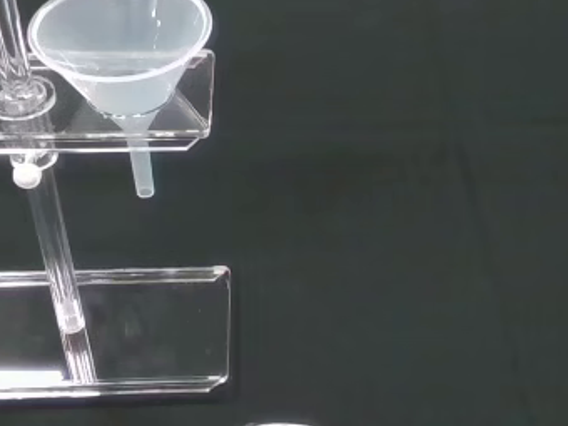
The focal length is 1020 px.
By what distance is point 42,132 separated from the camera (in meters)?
0.510

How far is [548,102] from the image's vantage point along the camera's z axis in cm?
82.8

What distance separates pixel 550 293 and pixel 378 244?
11.8 cm

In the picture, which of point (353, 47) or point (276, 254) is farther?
point (353, 47)

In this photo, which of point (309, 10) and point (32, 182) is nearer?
point (32, 182)

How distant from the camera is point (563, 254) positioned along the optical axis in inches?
27.53

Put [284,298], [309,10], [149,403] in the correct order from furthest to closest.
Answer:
[309,10]
[284,298]
[149,403]

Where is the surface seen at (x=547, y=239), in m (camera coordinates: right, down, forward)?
(0.183, 0.018, 0.710)

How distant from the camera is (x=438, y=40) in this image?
0.896 metres

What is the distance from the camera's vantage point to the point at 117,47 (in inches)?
20.67

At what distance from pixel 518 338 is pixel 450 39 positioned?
34.4 cm

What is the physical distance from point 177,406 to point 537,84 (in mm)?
426

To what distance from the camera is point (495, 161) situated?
77.3 cm

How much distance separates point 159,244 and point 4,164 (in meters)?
0.152

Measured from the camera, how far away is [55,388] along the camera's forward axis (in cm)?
61.6

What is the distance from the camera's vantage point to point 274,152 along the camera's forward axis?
0.781 metres

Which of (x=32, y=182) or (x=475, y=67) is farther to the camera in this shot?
(x=475, y=67)

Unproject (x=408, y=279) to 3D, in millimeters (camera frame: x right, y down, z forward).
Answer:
(83, 45, 682)

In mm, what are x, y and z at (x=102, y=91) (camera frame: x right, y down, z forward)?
(-86, -58, 484)

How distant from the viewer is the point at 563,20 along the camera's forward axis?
91.9cm

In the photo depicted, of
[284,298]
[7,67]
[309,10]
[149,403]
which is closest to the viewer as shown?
[7,67]

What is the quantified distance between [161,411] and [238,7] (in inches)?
17.86

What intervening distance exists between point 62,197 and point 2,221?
0.149 feet
